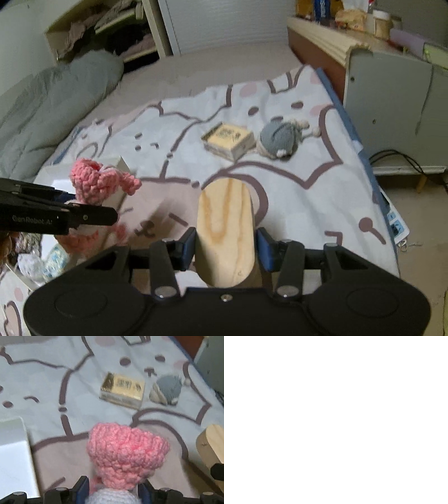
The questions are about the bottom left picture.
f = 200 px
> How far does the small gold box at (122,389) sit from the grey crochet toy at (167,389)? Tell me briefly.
About 8.0 cm.
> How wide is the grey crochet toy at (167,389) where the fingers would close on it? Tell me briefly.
My estimate is 5.3 cm.
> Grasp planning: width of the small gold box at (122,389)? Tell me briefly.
7.1 cm wide.
